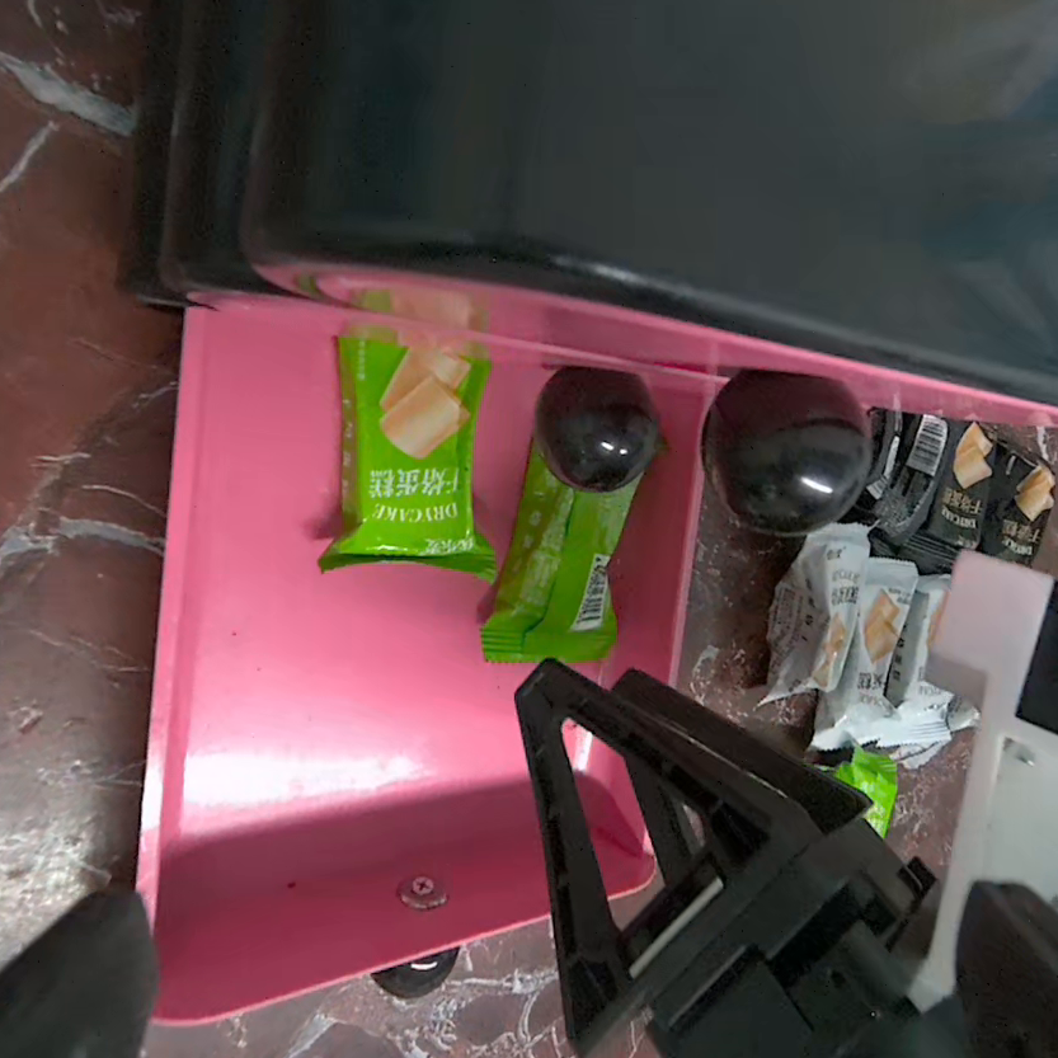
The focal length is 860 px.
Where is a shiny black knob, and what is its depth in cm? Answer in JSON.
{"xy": [601, 438], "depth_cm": 19.9}
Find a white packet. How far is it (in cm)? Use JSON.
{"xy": [855, 709], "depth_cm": 39.8}
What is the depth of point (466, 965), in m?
0.32
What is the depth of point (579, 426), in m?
0.20
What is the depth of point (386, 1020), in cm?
29.8
